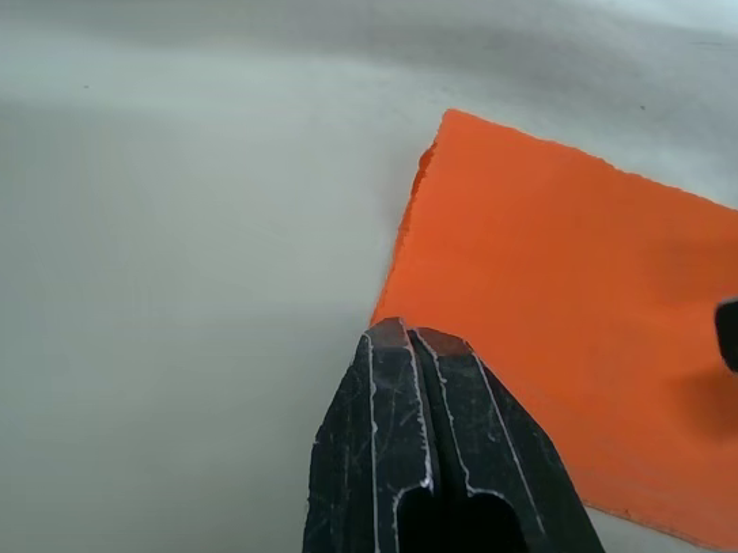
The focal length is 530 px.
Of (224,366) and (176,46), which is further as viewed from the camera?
(176,46)

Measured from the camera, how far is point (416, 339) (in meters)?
0.09

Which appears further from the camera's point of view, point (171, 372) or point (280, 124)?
point (280, 124)

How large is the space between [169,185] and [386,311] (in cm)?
5.3

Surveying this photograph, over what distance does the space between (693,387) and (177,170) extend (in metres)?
0.12

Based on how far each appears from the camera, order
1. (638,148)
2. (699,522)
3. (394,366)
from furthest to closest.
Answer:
(638,148) > (699,522) > (394,366)

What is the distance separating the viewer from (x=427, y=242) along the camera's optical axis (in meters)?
0.12

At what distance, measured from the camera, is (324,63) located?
5.53 inches

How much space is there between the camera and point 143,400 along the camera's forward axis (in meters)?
0.09

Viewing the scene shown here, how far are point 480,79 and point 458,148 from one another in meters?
0.03

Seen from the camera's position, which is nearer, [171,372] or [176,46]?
[171,372]

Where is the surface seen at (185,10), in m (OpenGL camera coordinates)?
(-0.049, 0.071, -0.141)

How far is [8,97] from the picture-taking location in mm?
116

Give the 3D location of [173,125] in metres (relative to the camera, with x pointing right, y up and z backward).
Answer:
(-0.045, 0.034, -0.121)

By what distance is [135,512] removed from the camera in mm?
82

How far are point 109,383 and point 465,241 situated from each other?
0.260ft

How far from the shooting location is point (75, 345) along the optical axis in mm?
94

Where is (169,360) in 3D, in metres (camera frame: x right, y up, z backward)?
(-0.036, -0.015, -0.095)

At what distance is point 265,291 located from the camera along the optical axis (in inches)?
4.14

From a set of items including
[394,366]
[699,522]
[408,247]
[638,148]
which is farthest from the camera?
[638,148]

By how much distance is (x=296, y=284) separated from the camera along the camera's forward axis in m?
0.11

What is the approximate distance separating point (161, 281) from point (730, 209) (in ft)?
0.45

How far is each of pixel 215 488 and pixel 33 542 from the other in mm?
27
